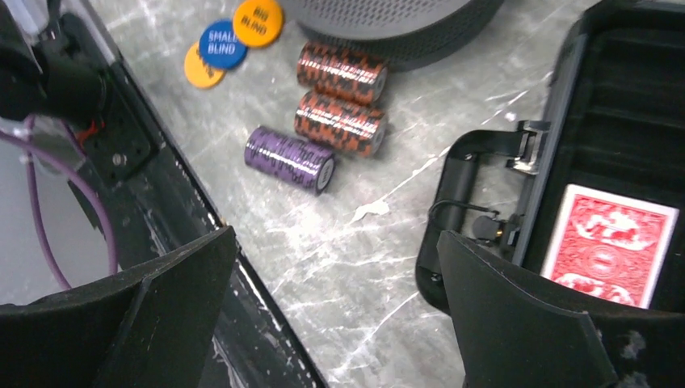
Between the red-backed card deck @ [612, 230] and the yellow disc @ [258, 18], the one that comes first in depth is the red-backed card deck.
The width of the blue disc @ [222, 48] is 38 millimeters.
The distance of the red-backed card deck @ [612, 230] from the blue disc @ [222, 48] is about 352 millimeters.
